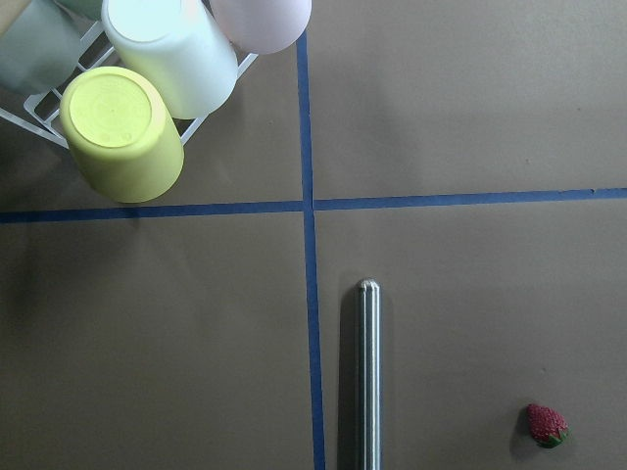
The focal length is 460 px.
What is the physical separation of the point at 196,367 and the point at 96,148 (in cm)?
22.2

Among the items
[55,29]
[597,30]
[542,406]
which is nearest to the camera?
[55,29]

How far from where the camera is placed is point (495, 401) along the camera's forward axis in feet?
1.332

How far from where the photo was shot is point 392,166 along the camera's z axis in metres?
0.417

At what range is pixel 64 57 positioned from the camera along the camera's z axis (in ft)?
1.103

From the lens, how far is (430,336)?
1.340 ft

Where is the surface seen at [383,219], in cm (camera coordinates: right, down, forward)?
(6.3, -1.6, 41.4)

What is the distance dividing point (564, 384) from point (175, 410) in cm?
34.7

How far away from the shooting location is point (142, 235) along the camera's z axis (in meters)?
0.408

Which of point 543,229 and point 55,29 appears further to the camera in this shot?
point 543,229

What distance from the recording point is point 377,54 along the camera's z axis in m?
0.424

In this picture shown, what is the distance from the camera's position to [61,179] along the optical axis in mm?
409

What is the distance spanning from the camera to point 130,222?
40.8 cm

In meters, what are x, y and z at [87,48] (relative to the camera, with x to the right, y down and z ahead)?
(-0.202, -0.170, 0.407)

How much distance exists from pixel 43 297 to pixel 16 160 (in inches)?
4.97

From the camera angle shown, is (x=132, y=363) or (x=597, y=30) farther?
(x=597, y=30)

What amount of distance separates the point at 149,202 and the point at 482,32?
346mm
